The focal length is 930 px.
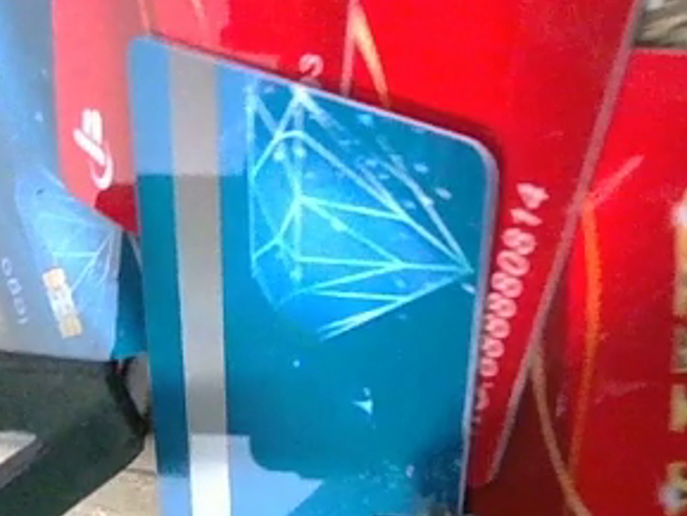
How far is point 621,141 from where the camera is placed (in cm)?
7.0

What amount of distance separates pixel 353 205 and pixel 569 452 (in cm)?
3.1

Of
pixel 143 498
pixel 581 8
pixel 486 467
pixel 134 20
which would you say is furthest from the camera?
pixel 143 498

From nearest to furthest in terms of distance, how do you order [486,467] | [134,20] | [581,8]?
1. [581,8]
2. [486,467]
3. [134,20]

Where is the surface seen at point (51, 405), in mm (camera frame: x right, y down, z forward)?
(-42, 21, 138)

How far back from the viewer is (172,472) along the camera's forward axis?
137 millimetres

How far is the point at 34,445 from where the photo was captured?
144mm

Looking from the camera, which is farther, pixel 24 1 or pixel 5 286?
pixel 5 286

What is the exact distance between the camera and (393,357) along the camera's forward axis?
0.308 feet

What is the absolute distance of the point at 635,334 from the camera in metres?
0.07

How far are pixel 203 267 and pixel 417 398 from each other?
35 millimetres

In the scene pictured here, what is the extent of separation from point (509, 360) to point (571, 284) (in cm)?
1.1

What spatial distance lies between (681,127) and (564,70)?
0.035 ft

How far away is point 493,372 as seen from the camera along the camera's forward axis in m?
0.09

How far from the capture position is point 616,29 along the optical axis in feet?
0.22

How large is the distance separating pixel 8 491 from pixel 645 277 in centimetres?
11.0

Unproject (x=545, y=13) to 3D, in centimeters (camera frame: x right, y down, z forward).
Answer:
(1.6, -1.9, 7.2)

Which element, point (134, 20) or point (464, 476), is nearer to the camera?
point (464, 476)

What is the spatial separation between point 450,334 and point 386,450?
18 mm

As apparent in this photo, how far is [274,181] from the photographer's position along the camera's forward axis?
10.0 centimetres

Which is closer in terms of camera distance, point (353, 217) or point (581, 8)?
point (581, 8)

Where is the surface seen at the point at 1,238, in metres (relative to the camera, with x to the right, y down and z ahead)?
(-0.059, -0.003, 0.164)

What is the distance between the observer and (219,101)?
0.10 meters
